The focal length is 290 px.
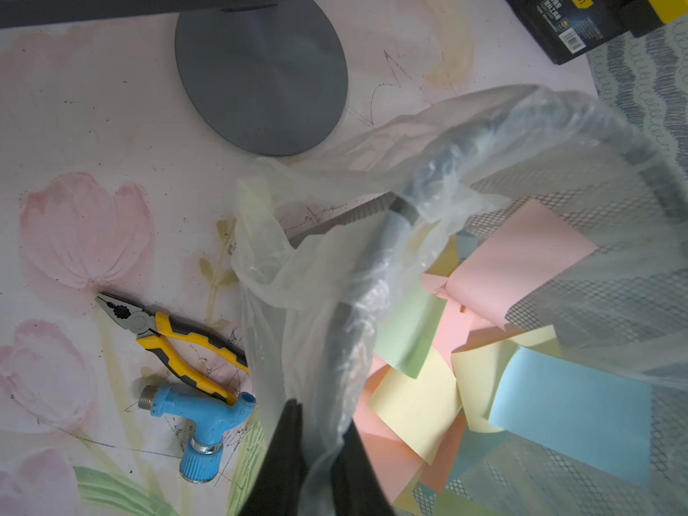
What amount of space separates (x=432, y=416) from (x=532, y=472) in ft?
0.26

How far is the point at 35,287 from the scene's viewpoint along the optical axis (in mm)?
240

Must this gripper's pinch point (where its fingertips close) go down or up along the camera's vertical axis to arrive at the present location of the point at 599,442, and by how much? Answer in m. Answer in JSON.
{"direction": "down", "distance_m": 0.059}

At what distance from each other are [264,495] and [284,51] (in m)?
0.38

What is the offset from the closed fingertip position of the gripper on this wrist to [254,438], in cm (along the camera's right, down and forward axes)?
(-9.4, 14.4, 22.9)

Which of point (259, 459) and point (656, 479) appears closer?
point (656, 479)

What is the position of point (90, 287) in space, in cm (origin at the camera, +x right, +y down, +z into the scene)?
(-24.7, 2.7, 25.8)

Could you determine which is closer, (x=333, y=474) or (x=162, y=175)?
(x=333, y=474)

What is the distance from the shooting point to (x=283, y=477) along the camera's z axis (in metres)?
0.06

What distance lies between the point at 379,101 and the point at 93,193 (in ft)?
1.14

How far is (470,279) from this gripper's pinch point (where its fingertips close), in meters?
0.16

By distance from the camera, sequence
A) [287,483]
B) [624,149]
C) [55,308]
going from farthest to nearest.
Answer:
[55,308], [624,149], [287,483]

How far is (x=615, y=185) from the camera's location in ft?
0.53

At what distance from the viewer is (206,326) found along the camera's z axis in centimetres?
30.2

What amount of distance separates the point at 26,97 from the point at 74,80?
0.04m

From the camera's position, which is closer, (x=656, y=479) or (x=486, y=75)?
(x=656, y=479)

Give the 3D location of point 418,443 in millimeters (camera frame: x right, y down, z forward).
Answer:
(52, 124, 216)

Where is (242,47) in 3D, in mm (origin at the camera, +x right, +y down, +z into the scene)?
(-113, -219, 308)

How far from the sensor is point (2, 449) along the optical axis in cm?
23.1

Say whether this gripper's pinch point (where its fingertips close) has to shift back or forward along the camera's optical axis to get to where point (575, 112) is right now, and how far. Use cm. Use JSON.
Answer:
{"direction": "forward", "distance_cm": 2.3}

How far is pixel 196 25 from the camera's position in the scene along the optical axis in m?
0.29

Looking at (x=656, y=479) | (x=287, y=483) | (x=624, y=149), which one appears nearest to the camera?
(x=287, y=483)

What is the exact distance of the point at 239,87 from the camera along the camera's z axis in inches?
12.10

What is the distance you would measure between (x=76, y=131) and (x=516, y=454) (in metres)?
0.46

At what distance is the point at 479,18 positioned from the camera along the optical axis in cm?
46.4

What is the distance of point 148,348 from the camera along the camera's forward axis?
0.874 ft

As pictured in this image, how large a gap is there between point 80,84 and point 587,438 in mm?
492
